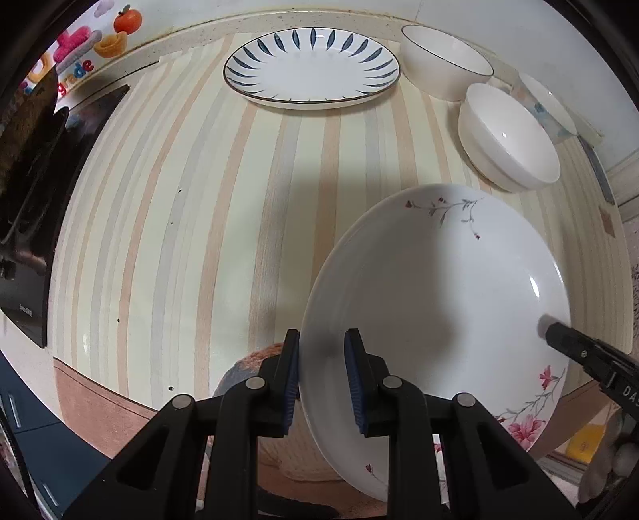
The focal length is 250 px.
[request] Camera distance of the striped countertop at (191, 223)? I need it in centimeters.
[reply] 17.3 cm
[request] Depth to the blue-striped plate at (312, 69), please. I need it in centimeters.
[reply] 21.0 cm
[request] Between point (382, 428) and point (261, 318), how much farther out is the latter? I need it in centimeters.
[reply] 9.9 cm
[request] please estimate depth for point (526, 264)
I need it in centimeters.
[reply] 13.9 cm
[request] what is distance of point (354, 94) to the camera
I need it in centimeters.
[reply] 20.3 cm
[request] Please tell me the depth of point (443, 261) as seen from the camera. I need it in centimeters.
[reply] 15.3 cm
[request] How far does point (247, 301) lie from the point of view of this shot? I need it in centimeters.
[reply] 16.3 cm
[request] What is the distance between the camera and point (349, 453)? I need it in centimeters.
[reply] 10.3 cm
